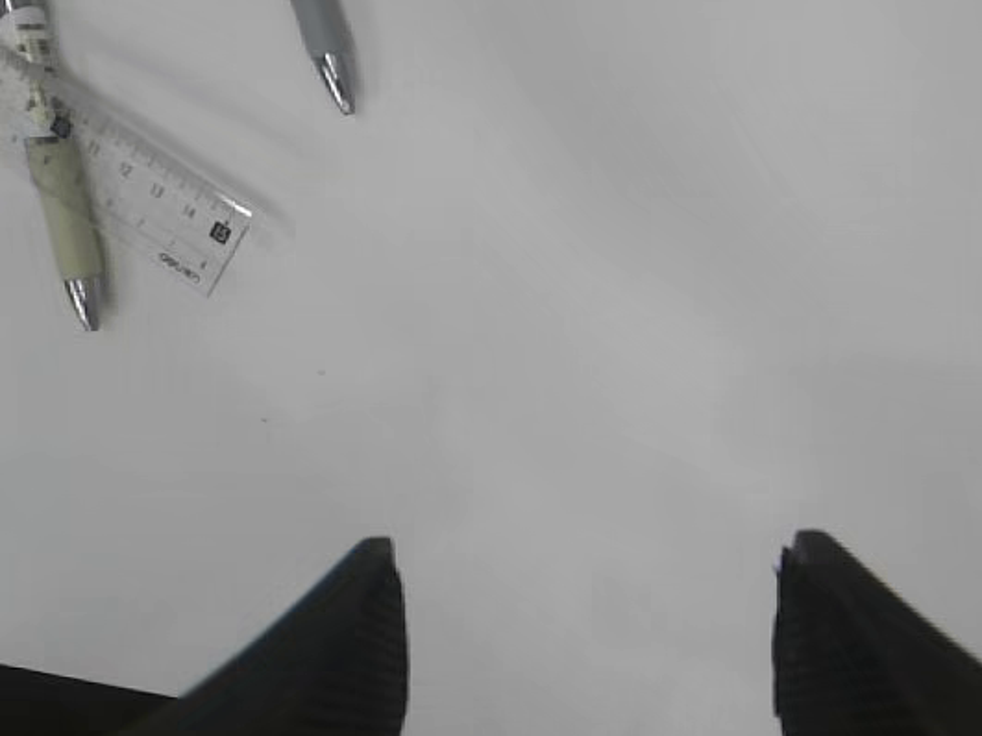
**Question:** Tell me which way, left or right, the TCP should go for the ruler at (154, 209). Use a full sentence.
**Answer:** For alignment with the ruler at (154, 209), the direction of travel is left.

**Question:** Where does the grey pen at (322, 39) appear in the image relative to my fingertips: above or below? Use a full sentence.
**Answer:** In the image, the grey pen at (322, 39) is above the fingertips.

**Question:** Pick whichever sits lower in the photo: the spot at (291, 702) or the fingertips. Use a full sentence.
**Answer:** The spot at (291, 702) is lower in the photo.

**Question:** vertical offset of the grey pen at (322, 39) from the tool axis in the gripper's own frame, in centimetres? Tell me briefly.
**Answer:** It's 5.2 cm up.

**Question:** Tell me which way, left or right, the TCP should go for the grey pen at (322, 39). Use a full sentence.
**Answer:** For alignment with the grey pen at (322, 39), the direction of travel is left.

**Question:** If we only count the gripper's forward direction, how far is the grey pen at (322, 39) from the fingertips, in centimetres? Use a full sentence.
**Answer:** Along where the gripper points, the separation between its tips and the grey pen at (322, 39) is 16.2 cm.

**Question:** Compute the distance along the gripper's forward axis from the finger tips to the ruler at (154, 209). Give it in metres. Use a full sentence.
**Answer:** Measured along the approach axis, the fingertips are short of the ruler at (154, 209) by 0.150 m.

